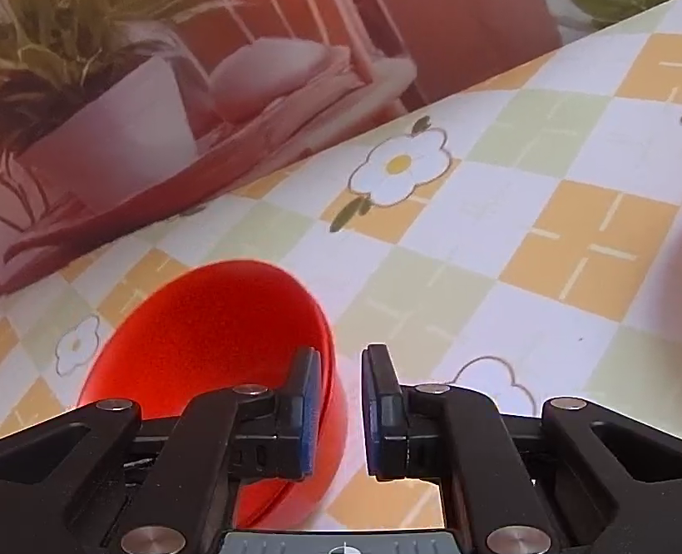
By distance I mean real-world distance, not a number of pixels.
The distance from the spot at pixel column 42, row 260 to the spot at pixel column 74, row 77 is 182 mm.
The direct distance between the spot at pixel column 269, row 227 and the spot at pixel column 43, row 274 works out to 284 mm.
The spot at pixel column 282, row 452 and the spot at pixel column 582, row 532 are 46 mm apart.
